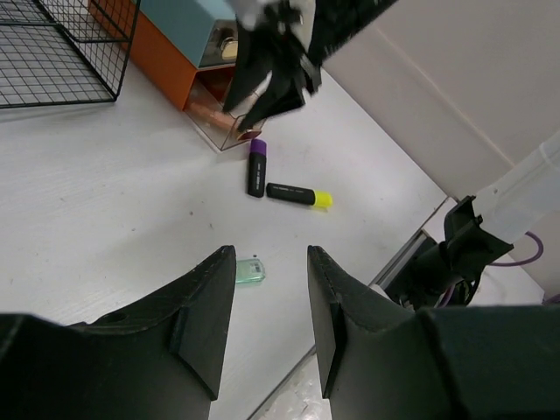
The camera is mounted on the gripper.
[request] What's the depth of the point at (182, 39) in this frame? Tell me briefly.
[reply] Around 17.2 in.
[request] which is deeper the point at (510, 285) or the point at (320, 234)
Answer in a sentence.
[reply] The more distant is the point at (510, 285).
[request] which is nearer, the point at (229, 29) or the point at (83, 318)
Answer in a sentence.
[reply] The point at (83, 318) sits closer.
